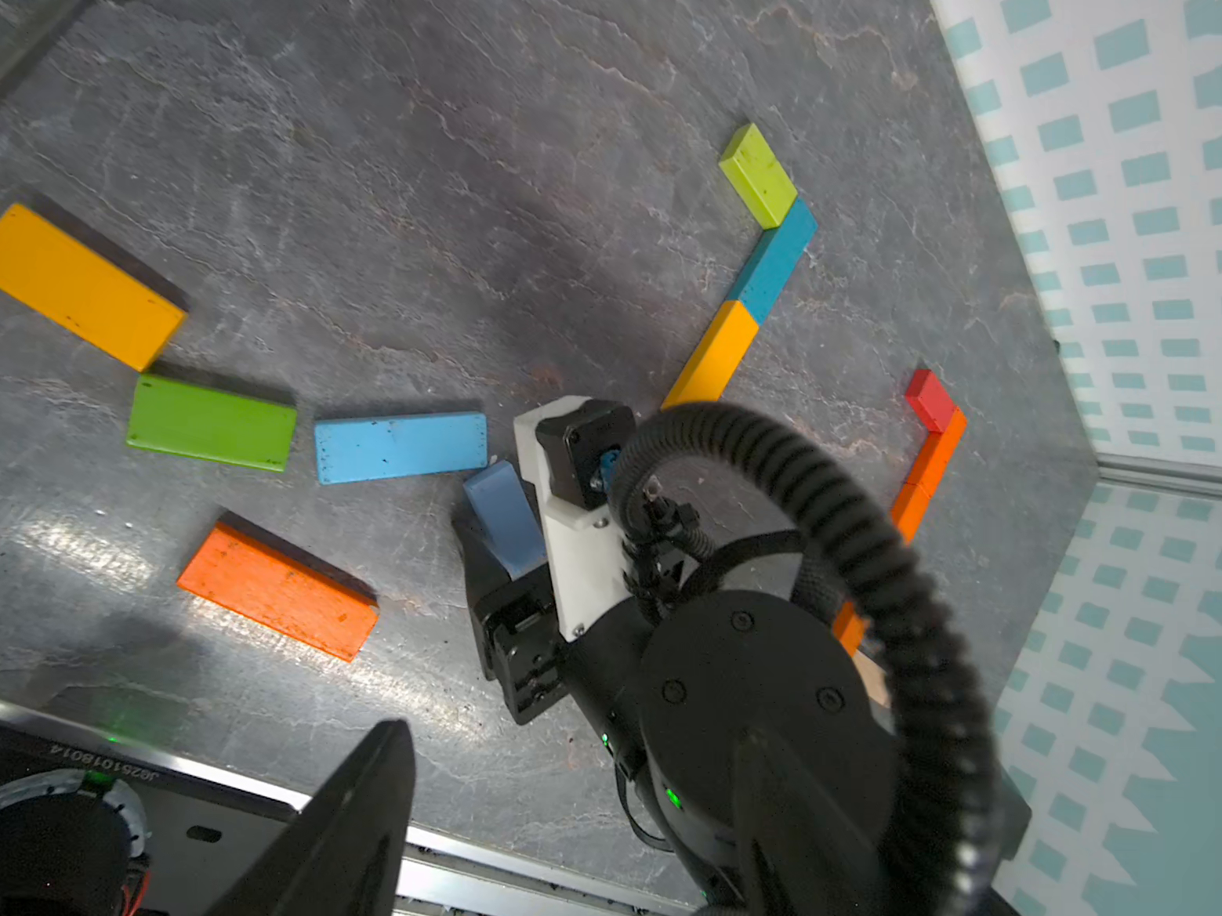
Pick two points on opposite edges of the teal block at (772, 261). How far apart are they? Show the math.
Physical size ≈ 8.8 cm
Edges: (746, 307), (806, 205)
Size in the image = √((806 − 746)² + (307 − 205)²) = 118 px
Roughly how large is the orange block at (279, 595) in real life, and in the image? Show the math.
Physical size ≈ 8.9 cm
Edges: (196, 553), (366, 639)
Size in the image = √((366 − 196)² + (639 − 553)²) = 191 px
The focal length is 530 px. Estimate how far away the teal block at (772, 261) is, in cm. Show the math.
Depth = focal length × physical size / size in the image = 530 × 8.8 / 118 = 39.5 cm
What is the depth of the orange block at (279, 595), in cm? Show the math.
Depth = focal length × physical size / size in the image = 530 × 8.9 / 191 = 24.7 cm
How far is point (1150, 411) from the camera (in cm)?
69.2
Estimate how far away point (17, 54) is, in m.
0.197
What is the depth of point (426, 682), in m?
0.316
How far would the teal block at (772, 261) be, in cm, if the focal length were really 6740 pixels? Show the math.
Depth = focal length × physical size / size in the image = 6740 × 8.8 / 118 = 502.6 cm
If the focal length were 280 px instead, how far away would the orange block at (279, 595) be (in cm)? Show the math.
Depth = focal length × physical size / size in the image = 280 × 8.9 / 191 = 13.0 cm
